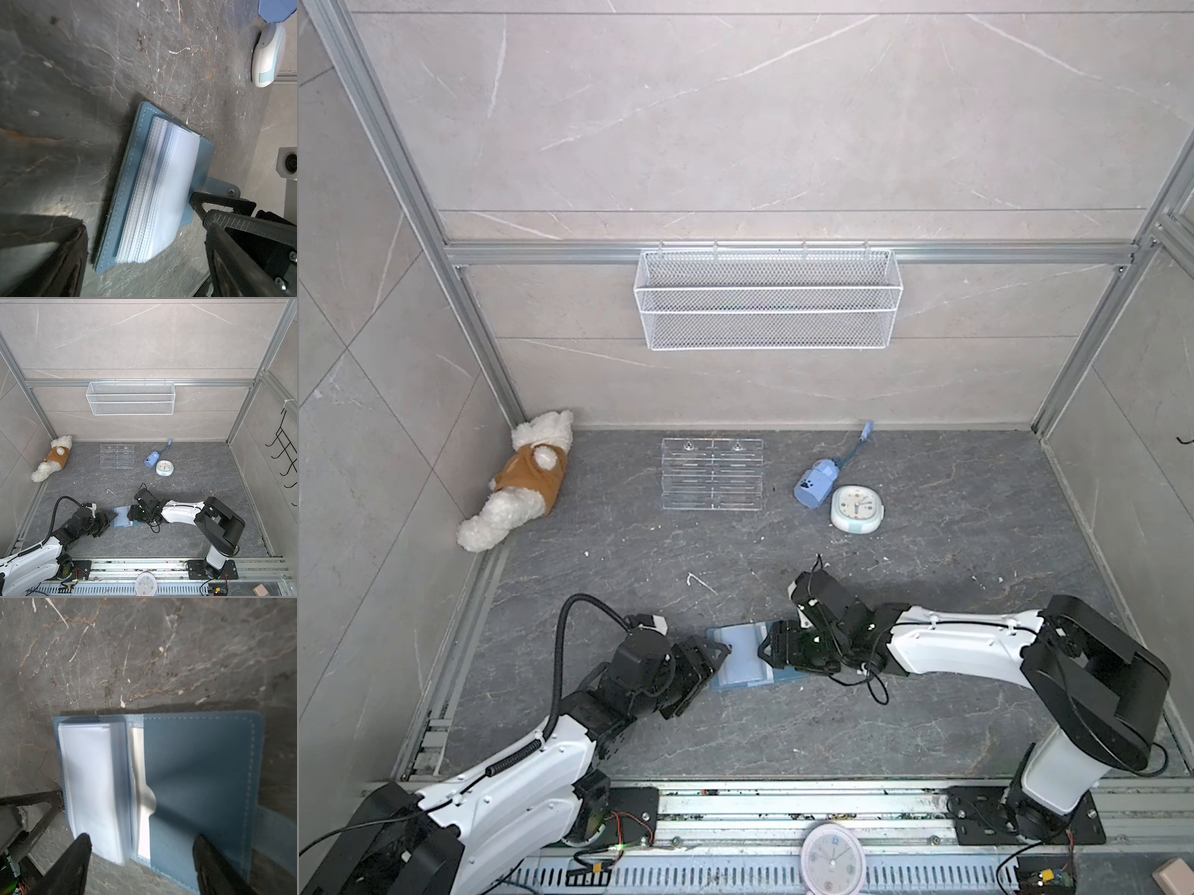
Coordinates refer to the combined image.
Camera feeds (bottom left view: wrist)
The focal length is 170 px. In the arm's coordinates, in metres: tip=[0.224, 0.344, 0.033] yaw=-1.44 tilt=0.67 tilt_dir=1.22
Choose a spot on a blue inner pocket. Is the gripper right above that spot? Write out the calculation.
Blue inner pocket: pixel (198, 772)
Spot straight below the gripper: (156, 826)
Offset right in the picture ≈ 0.025 m
Offset up in the picture ≈ 0.038 m
Picture right, in the arm's axes = (cos(yaw), sin(yaw)) = (cos(-1.44), sin(-1.44)) = (0.130, -0.991)
Picture up, in the arm's axes = (-sin(yaw), cos(yaw)) = (0.991, 0.130)
Move = offset right * picture right + offset up * picture up = 0.025 * (0.130, -0.991) + 0.038 * (0.991, 0.130) = (0.041, -0.020) m
Target = tip + move = (0.224, 0.344) + (0.041, -0.020) = (0.265, 0.324) m
Distance to move = sqrt(0.041^2 + (-0.020)^2) = 0.046 m
Lined up (within 0.02 m)? 0.046 >= 0.02, so no
